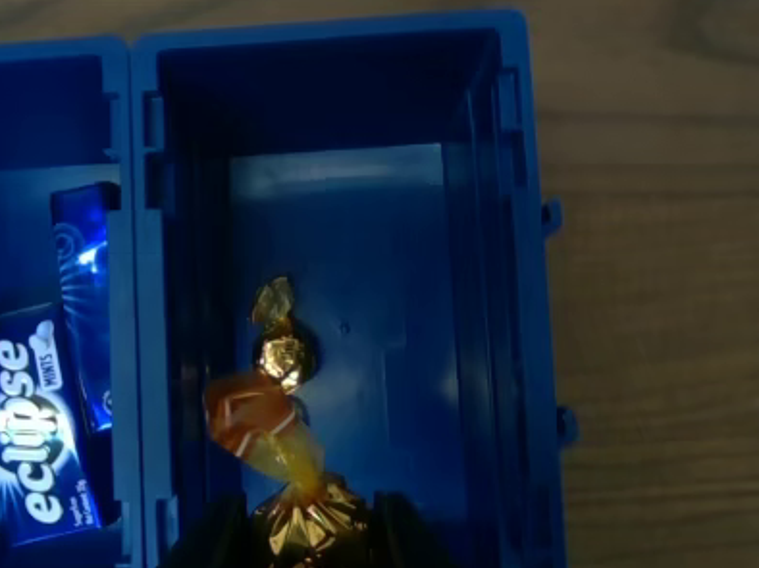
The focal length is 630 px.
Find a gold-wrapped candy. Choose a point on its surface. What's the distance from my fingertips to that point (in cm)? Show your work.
Where the fingertips would meet: pixel (324, 494), depth ≈ 9.9 cm
Gold-wrapped candy: pixel (284, 355), depth ≈ 22.2 cm
Ahead = object depth − fingertip depth = 22.2 − 9.9 = 12.3 cm
Right of the fingertips ≈ -1.4 cm
Down from the fingertips ≈ -1.1 cm
Total distance = √(ahead² + right² + down²) = √(12.3² + (-1.4)² + (-1.1)²) = 12.4 cm
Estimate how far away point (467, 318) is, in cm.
20.8
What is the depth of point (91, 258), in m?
0.194
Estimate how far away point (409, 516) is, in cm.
8.3
